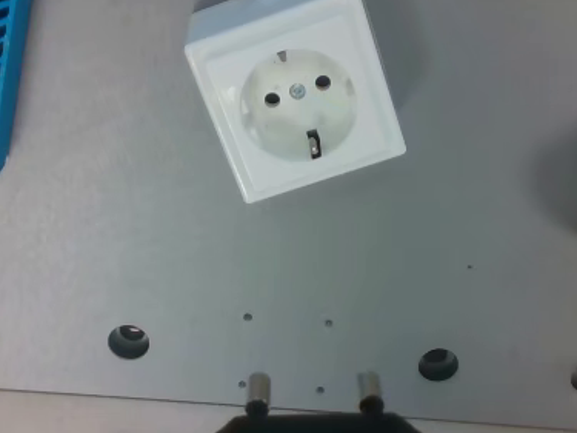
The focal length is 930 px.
Measured from the camera, the farther of the spot at <268, 80> and the spot at <543, 224> is the spot at <543, 224>.
The distance from the camera to the spot at <113, 361> is 16.6 in.
The z-distance from the camera to the spot at <450, 204> is 15.3 in.
